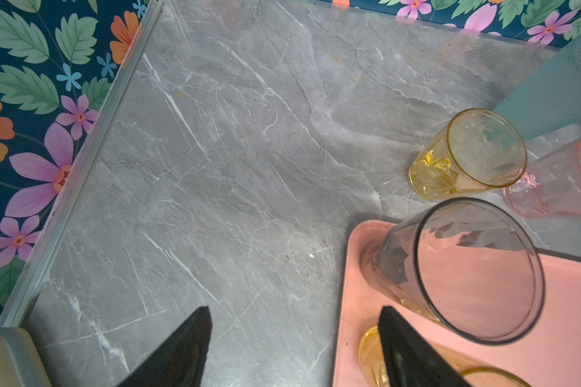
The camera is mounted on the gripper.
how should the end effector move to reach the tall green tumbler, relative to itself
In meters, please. Right by 0.293 m / up by 0.081 m / forward by 0.203 m
